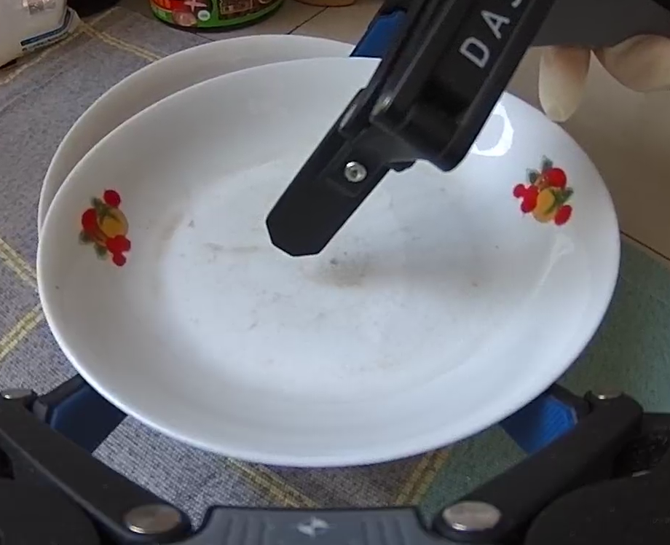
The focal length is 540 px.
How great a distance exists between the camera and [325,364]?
14.9cm

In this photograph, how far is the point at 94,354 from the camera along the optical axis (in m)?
0.120

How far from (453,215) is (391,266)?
1.16 inches

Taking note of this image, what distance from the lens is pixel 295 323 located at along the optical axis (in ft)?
0.521

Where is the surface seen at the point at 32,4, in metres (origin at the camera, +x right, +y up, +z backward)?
(-0.185, 0.161, -0.266)

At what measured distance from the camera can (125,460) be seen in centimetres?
16.8

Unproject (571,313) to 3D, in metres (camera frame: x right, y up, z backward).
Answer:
(0.058, -0.011, -0.126)

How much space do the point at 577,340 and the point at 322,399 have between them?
2.54 inches

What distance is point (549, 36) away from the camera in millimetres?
154

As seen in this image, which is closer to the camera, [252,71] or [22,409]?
[22,409]

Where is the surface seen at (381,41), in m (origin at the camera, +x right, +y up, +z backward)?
(0.020, 0.093, -0.208)

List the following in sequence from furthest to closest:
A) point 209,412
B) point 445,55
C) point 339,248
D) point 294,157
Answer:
point 294,157 → point 339,248 → point 209,412 → point 445,55

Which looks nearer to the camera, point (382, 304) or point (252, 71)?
point (382, 304)

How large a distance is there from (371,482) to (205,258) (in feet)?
0.304

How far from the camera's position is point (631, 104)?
31.4 cm

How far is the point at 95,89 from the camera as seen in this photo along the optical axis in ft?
0.906

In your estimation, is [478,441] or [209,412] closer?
[209,412]

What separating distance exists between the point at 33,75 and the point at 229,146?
0.583 ft

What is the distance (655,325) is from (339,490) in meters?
0.156

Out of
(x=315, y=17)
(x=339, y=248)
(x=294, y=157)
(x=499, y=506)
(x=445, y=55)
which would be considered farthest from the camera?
(x=315, y=17)

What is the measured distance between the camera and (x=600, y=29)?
15.1cm

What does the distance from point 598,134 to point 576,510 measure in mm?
283

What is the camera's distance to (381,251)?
17.6 centimetres
